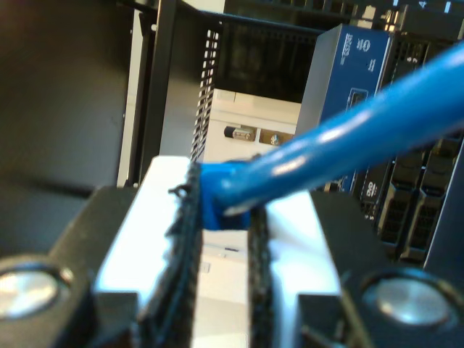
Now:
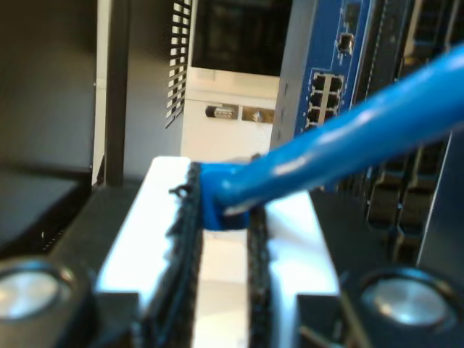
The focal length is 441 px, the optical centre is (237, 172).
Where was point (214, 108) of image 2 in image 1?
[233, 129]
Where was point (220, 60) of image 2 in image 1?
[242, 83]
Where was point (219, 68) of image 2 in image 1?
[240, 91]
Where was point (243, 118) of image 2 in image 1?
[260, 141]
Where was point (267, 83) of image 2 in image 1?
[287, 107]
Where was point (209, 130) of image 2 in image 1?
[227, 150]
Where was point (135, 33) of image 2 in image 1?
[169, 105]
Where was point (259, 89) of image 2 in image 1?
[278, 113]
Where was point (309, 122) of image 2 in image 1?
hidden
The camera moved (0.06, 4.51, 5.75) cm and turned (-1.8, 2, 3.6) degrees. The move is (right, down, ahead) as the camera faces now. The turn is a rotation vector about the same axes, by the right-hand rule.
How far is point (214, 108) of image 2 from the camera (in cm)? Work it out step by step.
Same point in image 1: (233, 129)
Lens distortion: small
Corrected for the turn = (233, 129) rotated by (1.8, -2, -3.6) degrees = (214, 116)
Shift in y = 116 - 108 = 8 px, too small to triangulate
Estimated depth ~ 311.1 cm
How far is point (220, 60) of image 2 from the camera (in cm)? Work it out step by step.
Same point in image 1: (242, 83)
Lens distortion: small
Corrected for the turn = (242, 83) rotated by (1.8, -2, -3.6) degrees = (221, 69)
Shift in y = 69 - 60 = 9 px, too small to triangulate
Estimated depth ~ 295.1 cm
